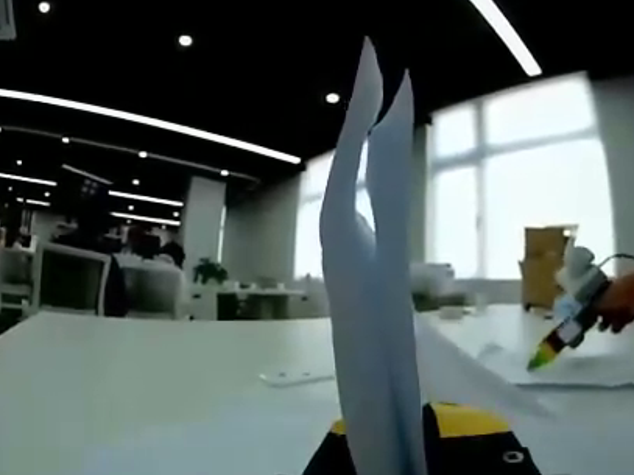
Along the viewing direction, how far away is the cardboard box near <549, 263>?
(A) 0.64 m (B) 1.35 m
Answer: B
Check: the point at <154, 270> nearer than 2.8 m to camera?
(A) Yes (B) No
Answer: A
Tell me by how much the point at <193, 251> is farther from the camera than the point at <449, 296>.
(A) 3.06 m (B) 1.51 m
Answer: A
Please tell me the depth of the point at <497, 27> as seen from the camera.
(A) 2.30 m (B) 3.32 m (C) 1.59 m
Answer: C
